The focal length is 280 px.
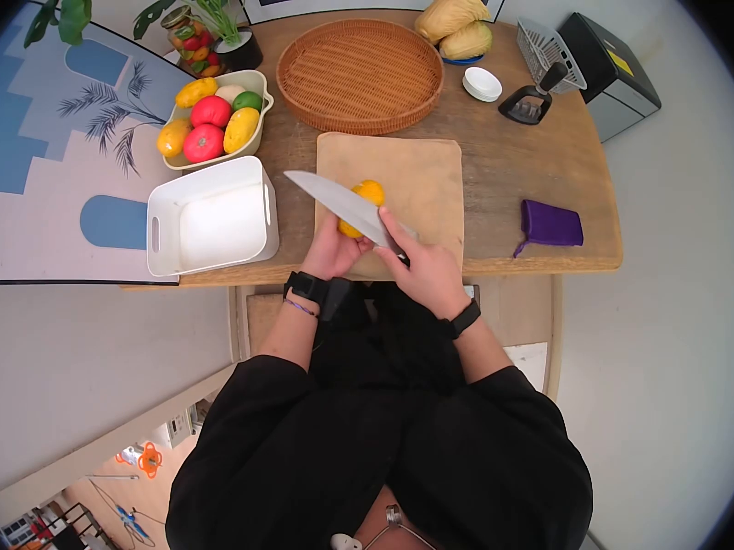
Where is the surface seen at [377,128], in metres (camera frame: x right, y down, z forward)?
(0.022, -0.276, 0.481)

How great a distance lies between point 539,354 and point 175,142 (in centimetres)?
173.7

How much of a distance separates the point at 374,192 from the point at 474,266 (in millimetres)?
240

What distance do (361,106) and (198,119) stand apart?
12.49 inches

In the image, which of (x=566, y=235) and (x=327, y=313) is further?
(x=566, y=235)

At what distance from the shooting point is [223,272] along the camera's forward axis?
1.571 ft

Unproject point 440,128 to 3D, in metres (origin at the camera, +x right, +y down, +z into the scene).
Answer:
(0.153, -0.303, 0.510)

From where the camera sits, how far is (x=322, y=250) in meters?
0.399

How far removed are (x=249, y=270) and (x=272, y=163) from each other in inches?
8.46

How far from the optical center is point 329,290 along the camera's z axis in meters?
0.416

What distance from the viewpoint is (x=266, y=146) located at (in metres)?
0.503

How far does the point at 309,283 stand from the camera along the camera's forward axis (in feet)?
1.326

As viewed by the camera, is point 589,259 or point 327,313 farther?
point 589,259

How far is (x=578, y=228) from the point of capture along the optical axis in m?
0.469

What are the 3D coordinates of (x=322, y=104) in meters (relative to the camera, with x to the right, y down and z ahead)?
(-0.087, -0.353, 0.499)

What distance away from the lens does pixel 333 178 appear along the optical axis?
0.474m

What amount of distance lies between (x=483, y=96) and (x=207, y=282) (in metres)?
0.701

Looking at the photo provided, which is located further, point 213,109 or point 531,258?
point 531,258

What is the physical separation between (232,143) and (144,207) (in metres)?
0.208

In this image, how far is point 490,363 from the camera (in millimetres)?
350

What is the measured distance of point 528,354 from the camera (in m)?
1.299
